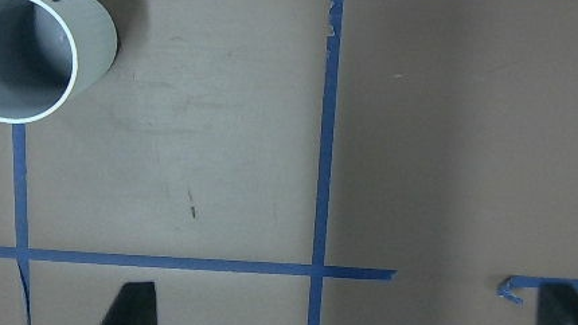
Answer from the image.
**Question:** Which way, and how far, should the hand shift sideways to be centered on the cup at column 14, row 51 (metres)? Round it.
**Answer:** left: 0.22 m

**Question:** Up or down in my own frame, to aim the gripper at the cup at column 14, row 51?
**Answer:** up

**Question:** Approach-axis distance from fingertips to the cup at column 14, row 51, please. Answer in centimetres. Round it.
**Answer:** about 30 cm

